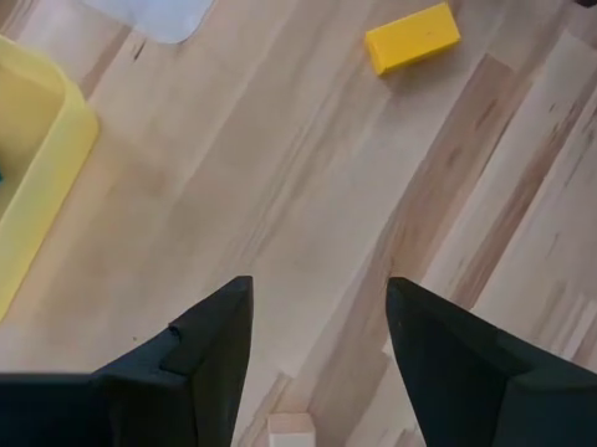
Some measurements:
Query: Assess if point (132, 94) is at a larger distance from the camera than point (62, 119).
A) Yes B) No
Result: A
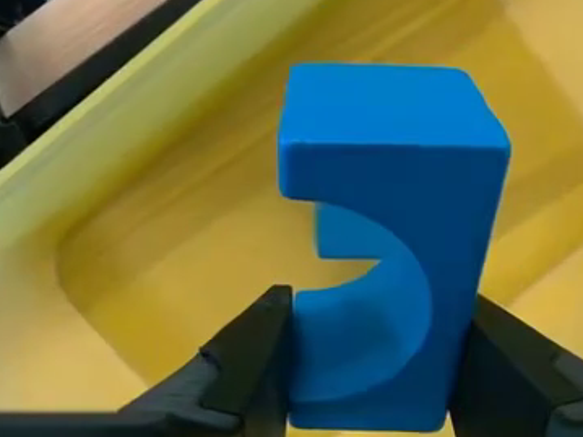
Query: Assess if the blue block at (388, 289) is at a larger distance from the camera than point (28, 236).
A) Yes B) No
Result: B
